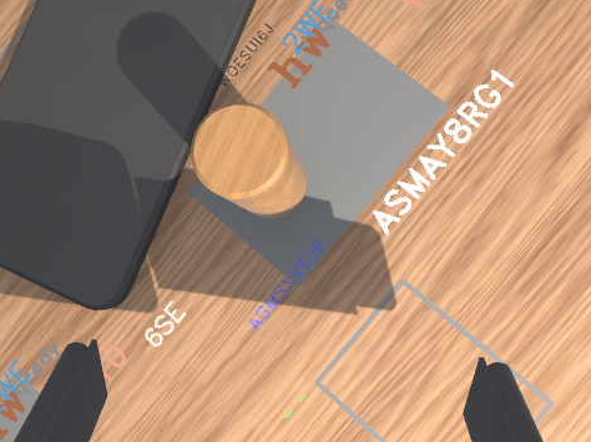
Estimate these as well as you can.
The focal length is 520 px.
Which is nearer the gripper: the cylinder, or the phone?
Weighing the cylinder against the phone, the one closer to the hand is the cylinder.
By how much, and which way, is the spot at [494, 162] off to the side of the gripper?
Centering the tool tip on the spot at [494, 162] calls for a sideways translation of 0.069 m right.
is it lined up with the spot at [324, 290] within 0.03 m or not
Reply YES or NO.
YES
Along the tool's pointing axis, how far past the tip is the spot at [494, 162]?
Only counting the approach direction, the spot at [494, 162] is forward of the fingertip plane by 0.068 m.
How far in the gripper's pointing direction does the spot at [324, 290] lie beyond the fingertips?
Depth-wise, along the approach, the spot at [324, 290] lies in front of the fingers by 0.046 m.
